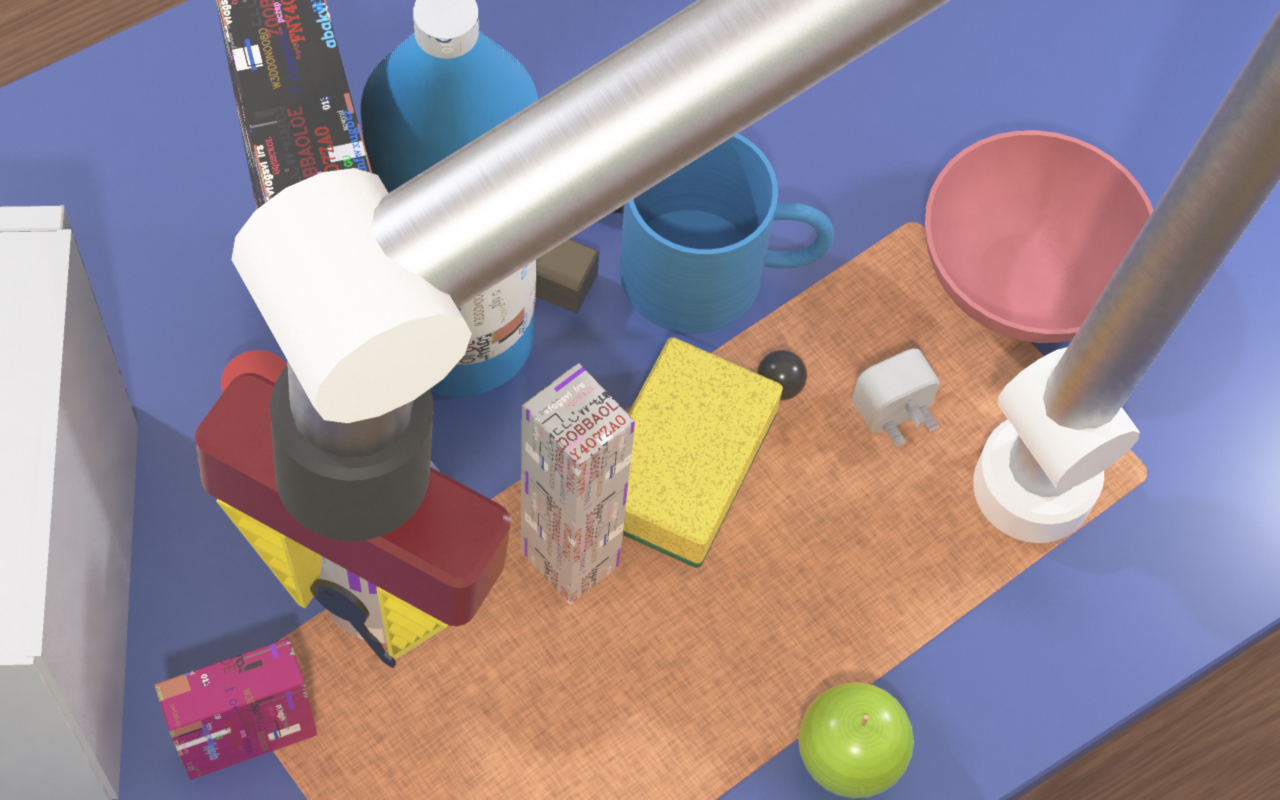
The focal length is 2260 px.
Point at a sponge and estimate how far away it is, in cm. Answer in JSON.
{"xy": [693, 448], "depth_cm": 125.4}
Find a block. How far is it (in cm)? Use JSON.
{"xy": [566, 275], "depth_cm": 130.9}
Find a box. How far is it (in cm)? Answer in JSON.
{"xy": [574, 481], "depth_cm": 110.4}
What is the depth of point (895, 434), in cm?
129.0
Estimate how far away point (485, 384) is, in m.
1.297
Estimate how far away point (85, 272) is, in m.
1.127
